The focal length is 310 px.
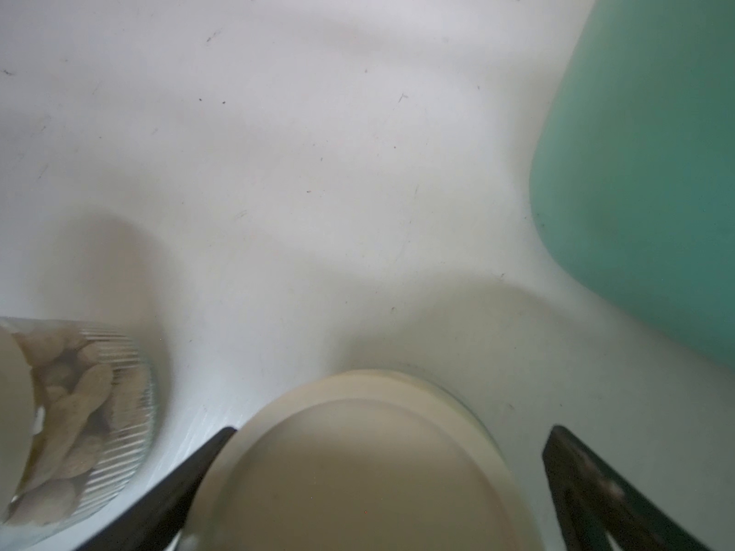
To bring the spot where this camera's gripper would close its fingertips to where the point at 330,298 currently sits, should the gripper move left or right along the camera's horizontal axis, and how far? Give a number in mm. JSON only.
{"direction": "left", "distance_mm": 25}

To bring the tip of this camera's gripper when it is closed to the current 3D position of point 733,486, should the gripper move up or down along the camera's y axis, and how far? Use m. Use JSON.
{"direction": "down", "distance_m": 0.029}

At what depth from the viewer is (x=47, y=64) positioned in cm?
22.4

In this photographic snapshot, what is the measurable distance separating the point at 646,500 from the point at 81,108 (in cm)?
31.6

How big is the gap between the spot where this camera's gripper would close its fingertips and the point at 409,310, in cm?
6.2

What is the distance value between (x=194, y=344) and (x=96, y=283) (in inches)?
2.65

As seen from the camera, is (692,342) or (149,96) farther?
(149,96)

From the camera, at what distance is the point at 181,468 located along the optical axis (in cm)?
8.3

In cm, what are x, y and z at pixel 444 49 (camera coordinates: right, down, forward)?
(4.5, -12.2, 17.4)

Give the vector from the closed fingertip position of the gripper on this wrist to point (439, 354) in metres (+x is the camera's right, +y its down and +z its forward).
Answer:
(0.026, -0.015, 0.046)

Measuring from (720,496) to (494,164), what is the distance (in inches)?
6.26

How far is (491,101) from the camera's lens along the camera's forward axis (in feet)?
0.528

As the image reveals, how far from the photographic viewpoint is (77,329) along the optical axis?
0.470ft

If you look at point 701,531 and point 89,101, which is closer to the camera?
point 701,531

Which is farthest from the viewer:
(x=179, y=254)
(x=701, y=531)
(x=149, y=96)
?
(x=149, y=96)

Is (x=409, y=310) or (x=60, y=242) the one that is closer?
(x=409, y=310)

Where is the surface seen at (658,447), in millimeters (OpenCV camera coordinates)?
(120, 67, 120)

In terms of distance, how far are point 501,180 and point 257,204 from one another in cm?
12.9

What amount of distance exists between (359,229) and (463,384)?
86 mm

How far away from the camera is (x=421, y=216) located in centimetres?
15.5

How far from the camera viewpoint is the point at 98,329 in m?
0.149

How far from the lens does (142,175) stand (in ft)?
0.618

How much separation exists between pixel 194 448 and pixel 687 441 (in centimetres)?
21.5

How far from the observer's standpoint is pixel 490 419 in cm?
13.3

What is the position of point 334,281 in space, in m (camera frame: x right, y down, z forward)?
(-0.016, 0.002, 0.155)

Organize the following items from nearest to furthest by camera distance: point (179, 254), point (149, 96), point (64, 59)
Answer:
point (179, 254)
point (149, 96)
point (64, 59)

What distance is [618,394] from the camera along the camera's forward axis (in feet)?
0.414
